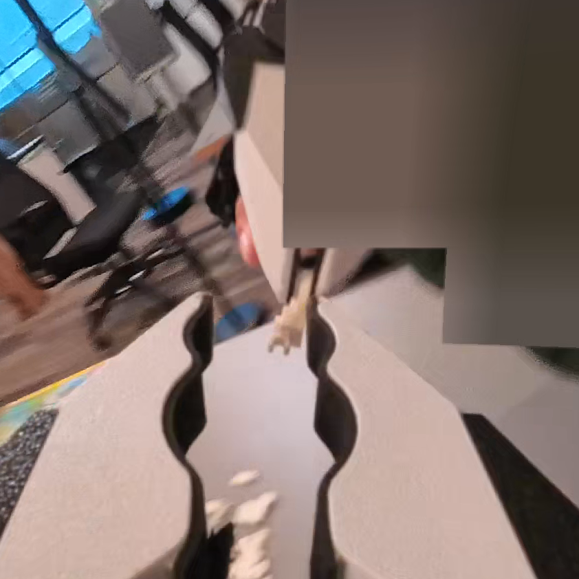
I need the actual distance from the office chair near <95, 230> to the surface at <479, 426>, not the on-screen one. Answer in cm. Answer: About 261 centimetres.
What's the straight distance from the surface at <219, 1> over to the surface at <381, 325>? Answer in cm. Answer: About 409 centimetres.
Report the depth value at the office chair near <95, 230>. Answer in cm. Answer: About 251 centimetres.
Seen from the camera, which is farther off, the surface at <381, 325> or the surface at <479, 426>? Answer: The surface at <381, 325>.
Guess how far the surface at <27, 215> is from the lens. Answer in cm. Answer: About 227 centimetres.
If you measured from the camera, how much farther would the surface at <256, 194> be than the surface at <418, 507>? Answer in cm. Answer: About 10 centimetres.
